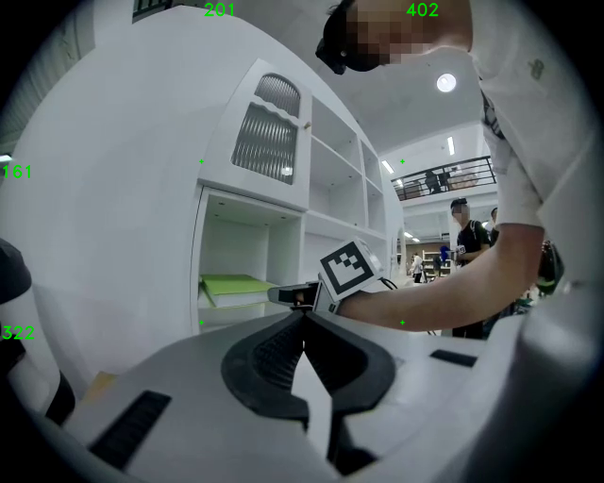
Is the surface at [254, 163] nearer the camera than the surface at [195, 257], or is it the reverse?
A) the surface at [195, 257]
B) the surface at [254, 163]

A) the surface at [195, 257]

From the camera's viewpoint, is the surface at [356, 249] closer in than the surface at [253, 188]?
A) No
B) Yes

B) Yes

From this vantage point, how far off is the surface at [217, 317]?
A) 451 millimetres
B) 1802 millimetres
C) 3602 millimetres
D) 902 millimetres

A) 451 millimetres

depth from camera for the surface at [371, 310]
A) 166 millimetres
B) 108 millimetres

A) 166 millimetres

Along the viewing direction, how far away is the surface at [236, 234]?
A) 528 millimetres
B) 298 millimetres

A) 528 millimetres

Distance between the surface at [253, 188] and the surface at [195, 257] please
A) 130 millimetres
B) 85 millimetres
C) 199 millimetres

C) 199 millimetres

